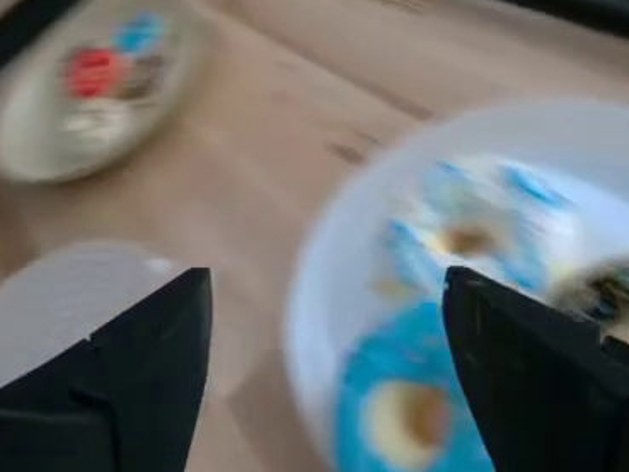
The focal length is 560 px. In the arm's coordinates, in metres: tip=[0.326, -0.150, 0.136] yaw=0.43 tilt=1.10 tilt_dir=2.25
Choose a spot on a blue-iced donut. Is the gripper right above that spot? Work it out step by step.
Blue-iced donut: at (403, 355)
Going straight down, the gripper lands at: (447, 424)
Offset right in the picture: about -0.011 m
Offset up in the picture: about 0.024 m
Picture right, in the arm's axes = (cos(yaw), sin(yaw)) = (cos(0.43), sin(0.43)) = (0.909, 0.417)
Picture up, in the arm's axes = (-sin(yaw), cos(yaw)) = (-0.417, 0.909)
Move = offset right * picture right + offset up * picture up = -0.011 * (0.909, 0.417) + 0.024 * (-0.417, 0.909) = (-0.020, 0.017) m
Target = tip + move = (0.326, -0.150) + (-0.020, 0.017) = (0.306, -0.133) m
Distance to move = sqrt((-0.020)^2 + 0.017^2) = 0.026 m
Lined up (within 0.02 m)? 0.026 >= 0.02, so no
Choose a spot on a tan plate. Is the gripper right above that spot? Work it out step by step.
Tan plate: at (31, 155)
Going straight down, the gripper lands at: (447, 424)
Offset right in the picture: about -0.286 m
Offset up in the picture: about 0.242 m
Picture right, in the arm's axes = (cos(yaw), sin(yaw)) = (cos(0.43), sin(0.43)) = (0.909, 0.417)
Picture up, in the arm's axes = (-sin(yaw), cos(yaw)) = (-0.417, 0.909)
Move = offset right * picture right + offset up * picture up = -0.286 * (0.909, 0.417) + 0.242 * (-0.417, 0.909) = (-0.361, 0.101) m
Target = tip + move = (0.326, -0.150) + (-0.361, 0.101) = (-0.035, -0.049) m
Distance to move = sqrt((-0.361)^2 + 0.101^2) = 0.375 m
Lined up (within 0.02 m)? 0.375 >= 0.02, so no
